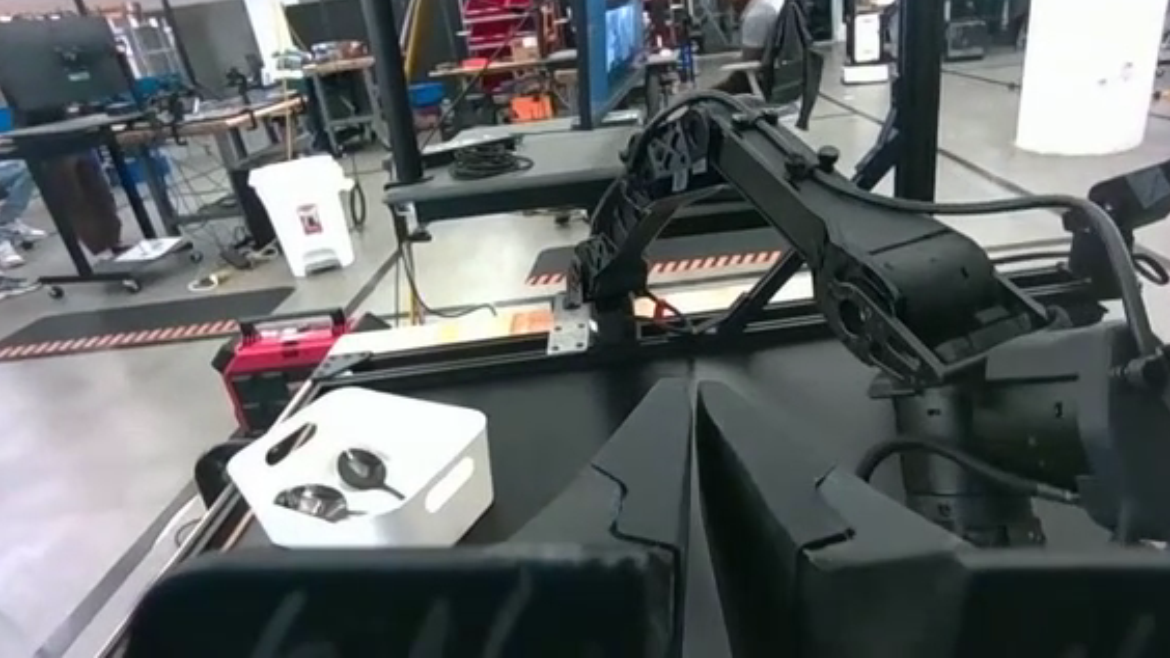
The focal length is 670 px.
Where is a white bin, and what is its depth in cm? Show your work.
Location: (303, 183)
Edges: (296, 161), (318, 269)
Size in the image = √((318 − 296)² + (269 − 161)²) = 110 px
True size ≈ 57.9 cm
Distance from the camera = focal length × true size / size in the image = 670 × 57.9 / 110 = 352.7 cm
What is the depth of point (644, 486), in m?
0.068
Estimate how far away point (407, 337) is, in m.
0.919
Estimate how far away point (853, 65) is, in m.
5.013
